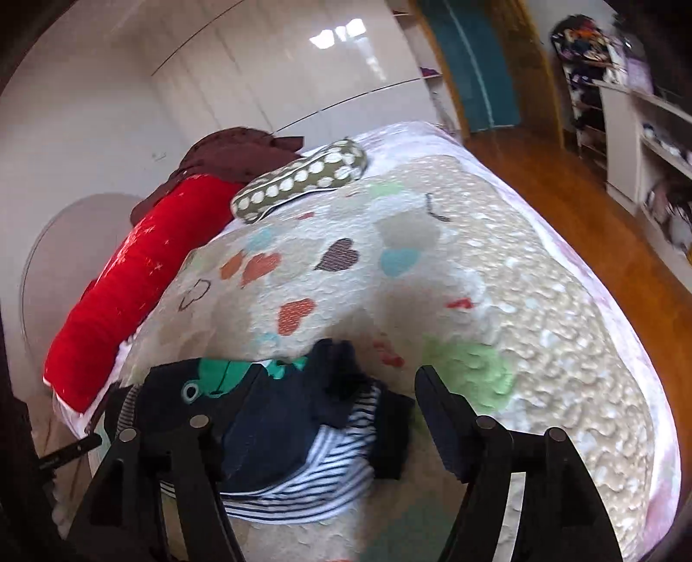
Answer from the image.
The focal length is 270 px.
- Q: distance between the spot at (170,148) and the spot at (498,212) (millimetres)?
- 2511 millimetres
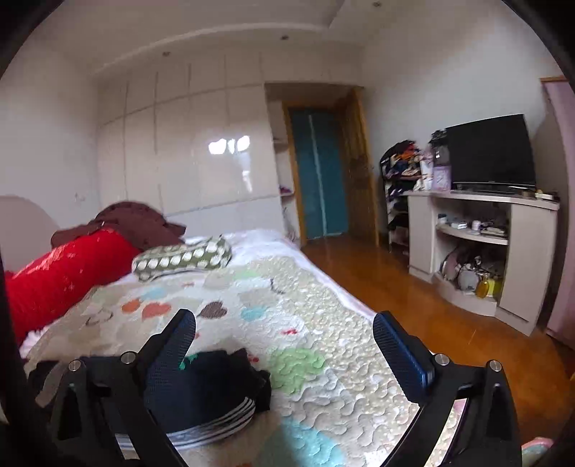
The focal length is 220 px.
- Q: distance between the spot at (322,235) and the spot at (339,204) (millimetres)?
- 562 millimetres
